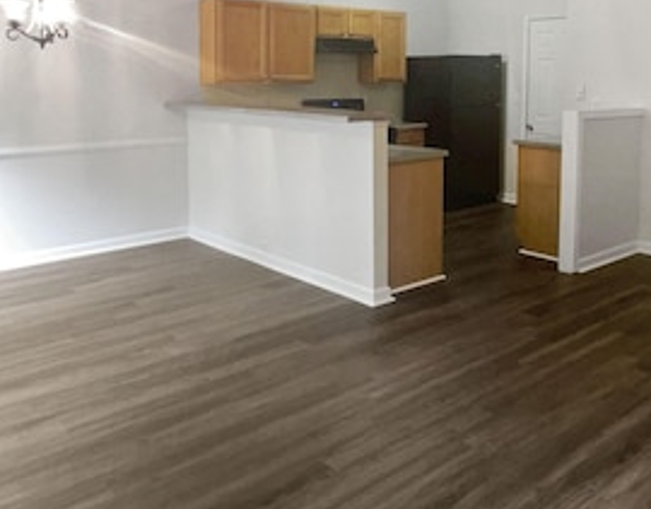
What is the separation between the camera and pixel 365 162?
518cm

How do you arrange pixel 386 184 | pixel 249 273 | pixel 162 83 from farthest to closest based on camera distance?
pixel 162 83
pixel 249 273
pixel 386 184

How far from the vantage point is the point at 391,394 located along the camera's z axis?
3807mm

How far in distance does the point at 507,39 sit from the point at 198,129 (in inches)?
144

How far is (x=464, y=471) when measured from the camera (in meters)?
3.01

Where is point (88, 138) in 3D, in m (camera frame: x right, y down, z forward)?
(-1.90, -0.92, 7.05)

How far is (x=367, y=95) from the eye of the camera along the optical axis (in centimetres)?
882

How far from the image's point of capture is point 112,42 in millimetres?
7082

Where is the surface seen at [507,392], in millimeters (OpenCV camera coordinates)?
(899, 675, 3761)

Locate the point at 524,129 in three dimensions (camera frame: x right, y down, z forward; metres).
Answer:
(2.28, -1.40, 8.90)

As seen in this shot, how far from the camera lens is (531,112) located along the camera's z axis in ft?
28.7

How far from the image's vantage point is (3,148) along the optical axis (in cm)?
665

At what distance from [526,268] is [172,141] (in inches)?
135

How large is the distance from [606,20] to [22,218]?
16.5 feet

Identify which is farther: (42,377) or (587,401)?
(42,377)

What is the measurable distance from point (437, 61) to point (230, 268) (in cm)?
381

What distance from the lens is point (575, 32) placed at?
6948 mm

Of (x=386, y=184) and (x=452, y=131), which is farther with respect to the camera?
(x=452, y=131)

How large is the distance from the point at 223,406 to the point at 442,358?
122 cm

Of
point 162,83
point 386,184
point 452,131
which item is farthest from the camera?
point 452,131

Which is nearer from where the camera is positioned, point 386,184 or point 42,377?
point 42,377

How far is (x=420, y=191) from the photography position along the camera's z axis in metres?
5.64

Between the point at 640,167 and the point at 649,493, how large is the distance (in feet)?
14.2
